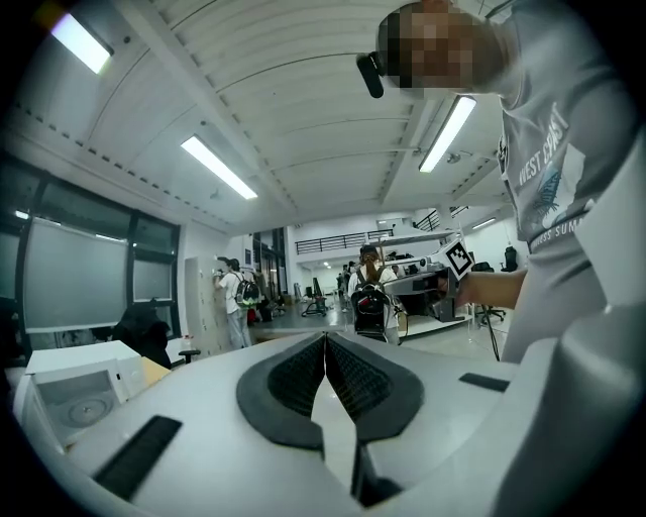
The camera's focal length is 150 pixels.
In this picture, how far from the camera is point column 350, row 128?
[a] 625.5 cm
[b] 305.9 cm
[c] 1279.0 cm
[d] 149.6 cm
[d] 149.6 cm
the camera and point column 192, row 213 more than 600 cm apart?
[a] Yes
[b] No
[b] No
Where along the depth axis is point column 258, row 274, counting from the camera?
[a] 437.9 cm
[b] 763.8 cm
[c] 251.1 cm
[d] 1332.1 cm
[a] 437.9 cm
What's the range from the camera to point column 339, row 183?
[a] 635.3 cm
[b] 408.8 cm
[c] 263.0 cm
[c] 263.0 cm
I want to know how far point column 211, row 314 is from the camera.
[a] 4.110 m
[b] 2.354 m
[b] 2.354 m
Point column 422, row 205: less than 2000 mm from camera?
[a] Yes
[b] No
[b] No
